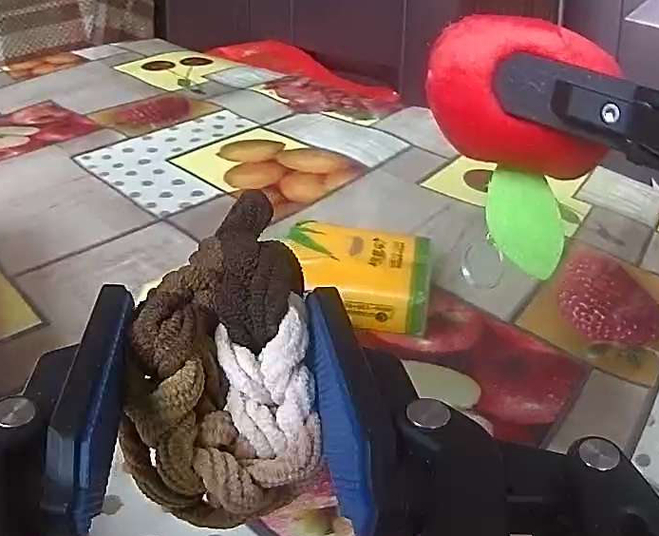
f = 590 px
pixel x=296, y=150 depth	45 cm.
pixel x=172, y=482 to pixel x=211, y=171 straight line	34 cm.
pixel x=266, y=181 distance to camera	41 cm.
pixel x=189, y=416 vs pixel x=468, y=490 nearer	Pixel x=468, y=490.
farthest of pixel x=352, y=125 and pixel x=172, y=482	Pixel x=352, y=125.
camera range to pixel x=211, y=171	41 cm.
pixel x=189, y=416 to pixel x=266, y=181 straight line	32 cm.
